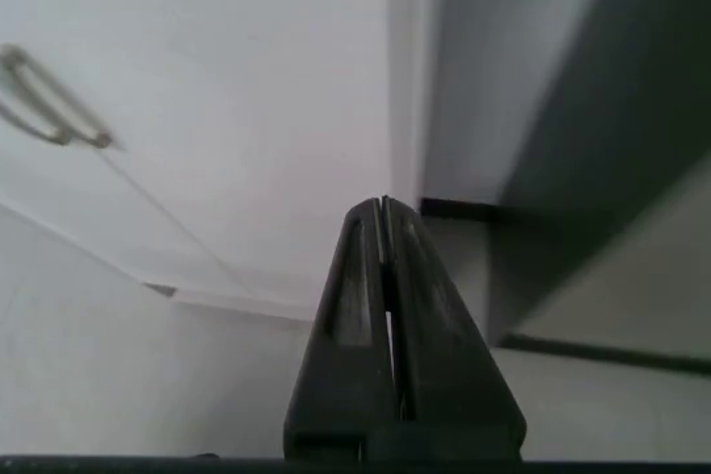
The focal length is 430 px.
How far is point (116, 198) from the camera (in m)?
0.601
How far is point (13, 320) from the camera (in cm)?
105.7
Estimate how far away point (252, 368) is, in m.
0.997
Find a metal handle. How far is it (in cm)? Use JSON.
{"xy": [15, 59], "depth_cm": 35.4}
